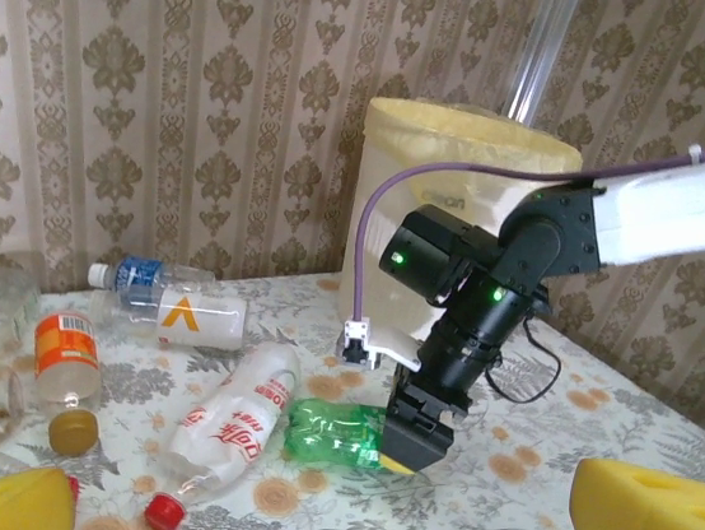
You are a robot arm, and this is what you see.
Operator: From the camera's view, can you rule out the loose-looking red cap at (164, 515) being to the left of the green bottle at (339, 433)?
Robot: No
Operator: To switch this shot from landscape to portrait, suppose you rotate it a quarter turn to the right, clockwise. Would the loose-looking red cap at (164, 515) then sit above or below the green bottle at (339, 433)?
Robot: Above
Operator: Pulling a blind down over this picture from the top, which disappears first: the yellow cap at (73, 429) or the loose-looking red cap at (164, 515)?
Robot: The yellow cap
